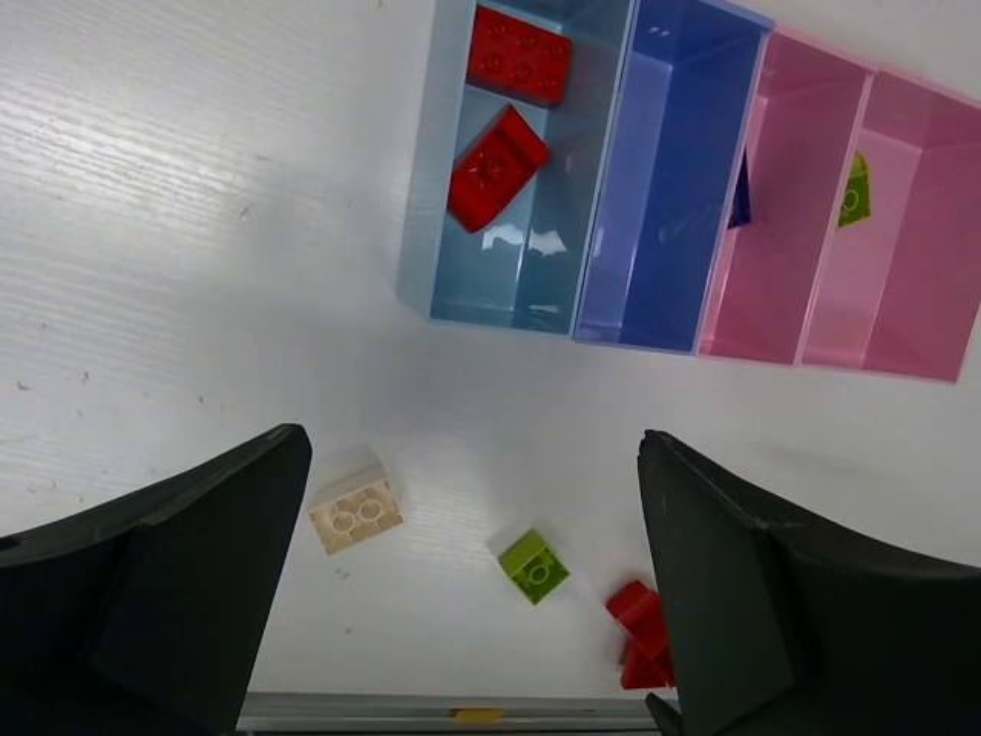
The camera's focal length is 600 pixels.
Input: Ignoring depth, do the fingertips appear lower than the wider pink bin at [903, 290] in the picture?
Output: Yes.
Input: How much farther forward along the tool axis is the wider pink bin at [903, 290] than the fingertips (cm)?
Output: ~24.6cm.
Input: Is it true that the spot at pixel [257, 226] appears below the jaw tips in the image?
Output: No.
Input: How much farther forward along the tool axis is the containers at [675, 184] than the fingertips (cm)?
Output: ~21.9cm.
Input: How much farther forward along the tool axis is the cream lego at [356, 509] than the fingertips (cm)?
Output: ~6.9cm.
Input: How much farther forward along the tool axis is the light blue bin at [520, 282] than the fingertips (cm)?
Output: ~17.9cm.
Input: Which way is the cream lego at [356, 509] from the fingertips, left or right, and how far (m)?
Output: 0.068m to the left.
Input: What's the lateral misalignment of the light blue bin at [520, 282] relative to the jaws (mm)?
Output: 22mm to the right.
